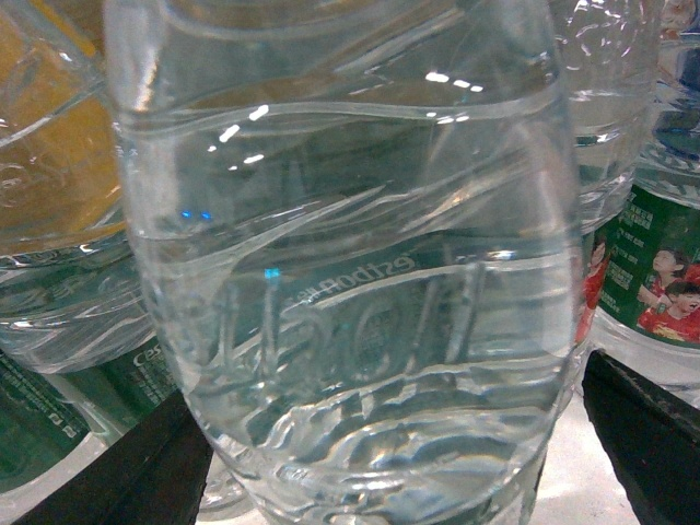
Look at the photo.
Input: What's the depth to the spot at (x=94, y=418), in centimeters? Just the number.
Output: 12.7
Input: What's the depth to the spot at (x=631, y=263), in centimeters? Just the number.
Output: 14.3
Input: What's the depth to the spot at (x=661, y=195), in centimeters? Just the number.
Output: 12.5
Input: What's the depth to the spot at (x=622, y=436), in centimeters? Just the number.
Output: 8.4
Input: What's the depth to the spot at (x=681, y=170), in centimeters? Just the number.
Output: 11.8
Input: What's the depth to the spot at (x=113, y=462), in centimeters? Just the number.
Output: 7.0
